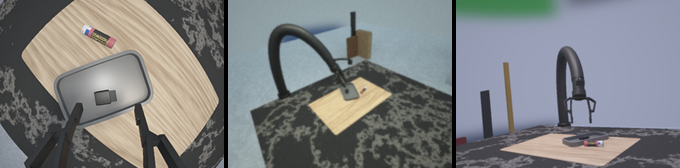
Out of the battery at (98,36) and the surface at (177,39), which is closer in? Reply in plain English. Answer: The nearer one is the battery at (98,36).
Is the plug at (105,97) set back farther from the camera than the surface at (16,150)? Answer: no
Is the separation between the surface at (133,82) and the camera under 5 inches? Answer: no
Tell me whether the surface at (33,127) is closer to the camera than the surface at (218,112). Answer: yes
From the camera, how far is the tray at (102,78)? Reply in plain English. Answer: I'd say 8.8 inches.
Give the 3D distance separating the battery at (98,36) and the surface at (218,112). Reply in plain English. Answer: Best guess: 16.6 inches.
